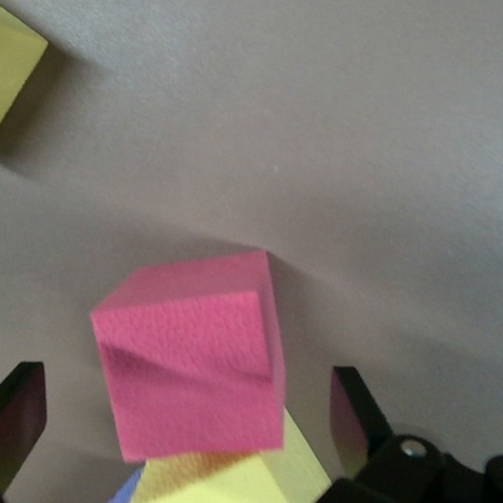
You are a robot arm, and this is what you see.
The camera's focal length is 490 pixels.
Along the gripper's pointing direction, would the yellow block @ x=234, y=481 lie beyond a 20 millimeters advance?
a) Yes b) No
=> b) No
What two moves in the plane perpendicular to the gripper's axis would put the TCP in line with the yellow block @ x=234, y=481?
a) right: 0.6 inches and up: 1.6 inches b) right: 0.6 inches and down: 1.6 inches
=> b) right: 0.6 inches and down: 1.6 inches
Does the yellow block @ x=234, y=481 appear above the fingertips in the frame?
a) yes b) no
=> b) no
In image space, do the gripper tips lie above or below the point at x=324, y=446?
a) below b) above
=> b) above
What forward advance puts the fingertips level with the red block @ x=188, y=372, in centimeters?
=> 0.6 centimeters
